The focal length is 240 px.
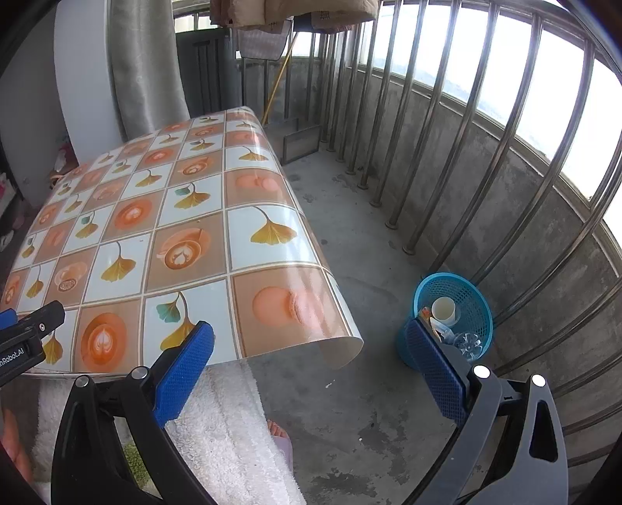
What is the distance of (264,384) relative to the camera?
1.849ft

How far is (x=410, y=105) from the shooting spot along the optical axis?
0.81 meters

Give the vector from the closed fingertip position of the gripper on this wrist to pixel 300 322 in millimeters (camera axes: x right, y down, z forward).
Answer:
(-8, 16, 56)

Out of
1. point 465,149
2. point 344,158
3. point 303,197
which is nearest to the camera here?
point 465,149

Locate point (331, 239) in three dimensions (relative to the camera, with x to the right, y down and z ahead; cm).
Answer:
(8.7, -6.4, 91.1)

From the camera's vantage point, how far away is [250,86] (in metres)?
1.25

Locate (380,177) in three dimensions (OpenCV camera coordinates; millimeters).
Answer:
(315, -346, 976)

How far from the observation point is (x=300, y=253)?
0.784 feet

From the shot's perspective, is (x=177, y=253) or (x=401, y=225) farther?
(x=401, y=225)

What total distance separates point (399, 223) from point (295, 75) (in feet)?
3.99

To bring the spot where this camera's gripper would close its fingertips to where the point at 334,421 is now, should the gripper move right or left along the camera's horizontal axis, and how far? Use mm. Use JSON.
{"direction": "right", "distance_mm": 66}

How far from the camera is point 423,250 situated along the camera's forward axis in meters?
0.91

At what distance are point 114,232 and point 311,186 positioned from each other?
98.0cm

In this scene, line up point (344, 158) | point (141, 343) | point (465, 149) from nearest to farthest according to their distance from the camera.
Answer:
point (141, 343) → point (465, 149) → point (344, 158)

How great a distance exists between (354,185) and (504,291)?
863mm

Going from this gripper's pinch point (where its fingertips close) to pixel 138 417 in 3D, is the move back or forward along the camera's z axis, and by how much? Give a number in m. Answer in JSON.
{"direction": "back", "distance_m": 0.086}

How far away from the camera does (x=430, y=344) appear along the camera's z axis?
82mm

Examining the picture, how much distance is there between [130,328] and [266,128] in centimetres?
132.2

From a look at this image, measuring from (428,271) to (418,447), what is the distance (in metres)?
0.60

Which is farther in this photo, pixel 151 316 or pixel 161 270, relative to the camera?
pixel 161 270

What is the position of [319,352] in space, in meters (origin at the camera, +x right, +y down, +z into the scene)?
(0.030, 0.269, 0.630)

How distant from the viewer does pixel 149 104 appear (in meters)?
0.63

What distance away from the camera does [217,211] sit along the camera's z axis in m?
0.27

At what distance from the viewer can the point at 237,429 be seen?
19.1 centimetres

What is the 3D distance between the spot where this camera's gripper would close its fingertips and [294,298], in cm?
7.2

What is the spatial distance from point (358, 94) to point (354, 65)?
17.0cm

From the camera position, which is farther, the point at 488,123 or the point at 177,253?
the point at 488,123
